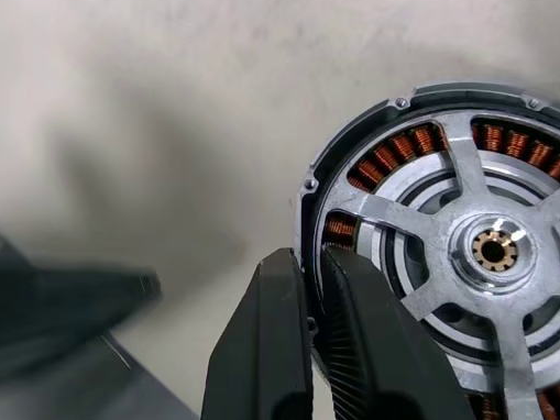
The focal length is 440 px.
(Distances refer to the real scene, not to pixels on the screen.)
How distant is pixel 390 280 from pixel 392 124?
36mm

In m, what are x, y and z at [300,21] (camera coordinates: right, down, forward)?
(0.007, -0.067, 0.154)

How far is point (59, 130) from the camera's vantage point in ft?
0.563

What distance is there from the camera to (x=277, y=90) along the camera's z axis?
6.09 inches

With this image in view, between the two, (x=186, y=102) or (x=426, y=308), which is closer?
(x=426, y=308)

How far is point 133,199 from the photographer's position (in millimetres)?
163

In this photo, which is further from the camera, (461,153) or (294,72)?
(294,72)

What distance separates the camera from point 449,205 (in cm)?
9.4

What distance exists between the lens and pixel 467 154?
96 millimetres

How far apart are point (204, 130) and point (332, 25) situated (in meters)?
0.058

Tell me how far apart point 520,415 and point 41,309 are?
11.0 centimetres

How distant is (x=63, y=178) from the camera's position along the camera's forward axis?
0.170 metres

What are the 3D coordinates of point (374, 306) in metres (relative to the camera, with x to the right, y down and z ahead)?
(0.015, 0.016, 0.072)

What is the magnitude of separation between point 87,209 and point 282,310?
0.408 ft

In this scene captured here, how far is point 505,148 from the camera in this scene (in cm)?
10.0

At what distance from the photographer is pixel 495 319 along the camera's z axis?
88 mm
